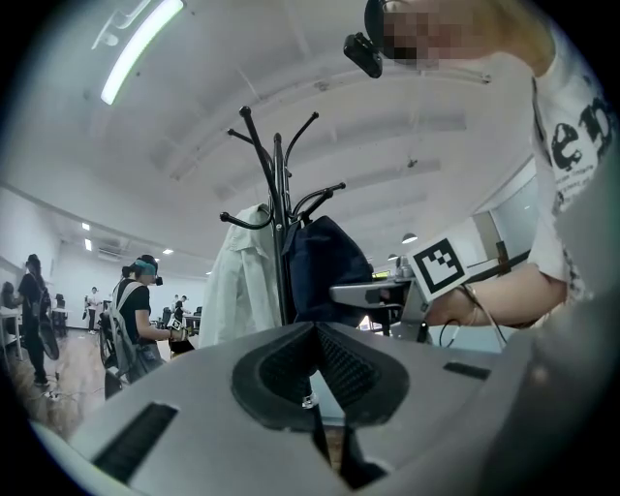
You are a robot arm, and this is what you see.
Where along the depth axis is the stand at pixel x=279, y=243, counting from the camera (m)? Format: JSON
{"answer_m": 0.31}
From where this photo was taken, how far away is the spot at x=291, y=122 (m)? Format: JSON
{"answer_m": 1.80}
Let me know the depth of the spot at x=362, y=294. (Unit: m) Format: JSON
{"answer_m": 0.20}
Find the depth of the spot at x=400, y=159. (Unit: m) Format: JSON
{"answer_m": 2.64}
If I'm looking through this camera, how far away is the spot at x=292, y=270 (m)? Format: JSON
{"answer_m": 0.22}
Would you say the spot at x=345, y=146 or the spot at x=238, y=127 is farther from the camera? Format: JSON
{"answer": "spot at x=345, y=146"}
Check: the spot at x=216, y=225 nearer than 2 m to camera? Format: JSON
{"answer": false}
